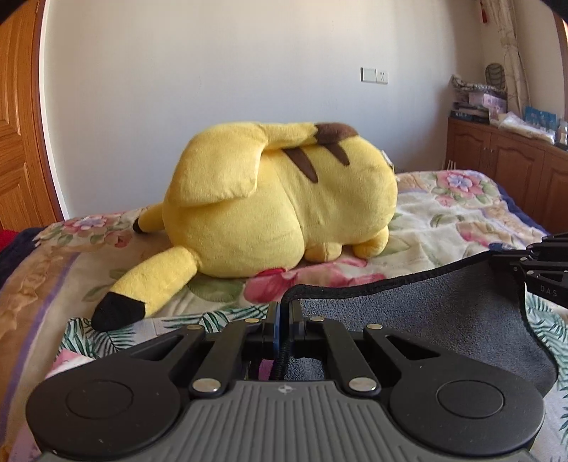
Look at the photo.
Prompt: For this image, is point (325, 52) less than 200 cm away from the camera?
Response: yes

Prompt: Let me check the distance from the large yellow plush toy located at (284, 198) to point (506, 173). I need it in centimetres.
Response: 139.8 cm

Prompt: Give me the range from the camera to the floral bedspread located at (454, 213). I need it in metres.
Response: 0.571 m

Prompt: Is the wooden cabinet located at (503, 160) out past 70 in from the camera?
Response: no

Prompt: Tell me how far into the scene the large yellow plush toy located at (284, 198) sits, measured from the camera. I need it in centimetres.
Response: 37.5 cm

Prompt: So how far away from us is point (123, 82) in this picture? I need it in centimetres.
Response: 97.6 cm

